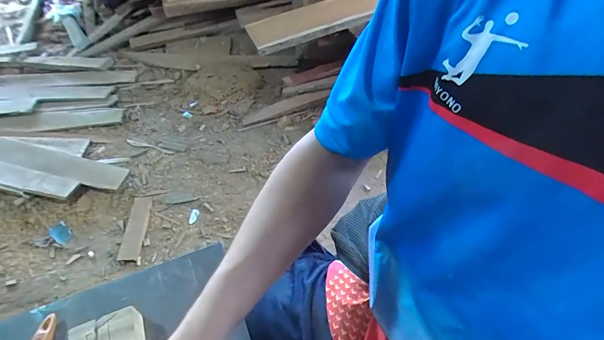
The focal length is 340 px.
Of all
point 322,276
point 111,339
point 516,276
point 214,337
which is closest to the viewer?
point 516,276

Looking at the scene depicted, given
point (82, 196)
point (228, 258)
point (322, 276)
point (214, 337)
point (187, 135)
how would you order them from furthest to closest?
1. point (187, 135)
2. point (82, 196)
3. point (322, 276)
4. point (228, 258)
5. point (214, 337)

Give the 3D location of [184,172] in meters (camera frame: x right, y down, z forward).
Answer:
(-0.567, 0.013, 1.630)

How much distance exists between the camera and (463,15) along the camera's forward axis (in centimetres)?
21.5

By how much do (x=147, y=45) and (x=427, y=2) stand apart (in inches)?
98.64

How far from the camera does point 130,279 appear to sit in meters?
0.465

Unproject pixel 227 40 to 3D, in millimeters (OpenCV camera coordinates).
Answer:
(-492, -863, 2244)

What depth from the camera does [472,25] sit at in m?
0.207

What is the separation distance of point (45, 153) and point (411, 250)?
189.4 centimetres

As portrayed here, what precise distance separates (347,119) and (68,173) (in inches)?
64.45

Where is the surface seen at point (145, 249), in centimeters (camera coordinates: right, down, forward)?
(-63.7, 32.6, 137.8)

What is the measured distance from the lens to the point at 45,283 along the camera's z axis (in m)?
1.264

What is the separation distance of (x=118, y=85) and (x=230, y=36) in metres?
0.759

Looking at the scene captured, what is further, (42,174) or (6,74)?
(6,74)

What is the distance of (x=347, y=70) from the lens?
34.1 cm

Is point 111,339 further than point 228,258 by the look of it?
Yes

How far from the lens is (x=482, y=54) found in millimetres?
206

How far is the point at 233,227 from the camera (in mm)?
1413

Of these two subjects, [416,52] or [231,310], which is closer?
[416,52]

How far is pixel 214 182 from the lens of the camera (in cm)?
158.2

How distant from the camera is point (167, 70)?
225.0cm

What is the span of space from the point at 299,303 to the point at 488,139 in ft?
1.123

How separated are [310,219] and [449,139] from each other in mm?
166
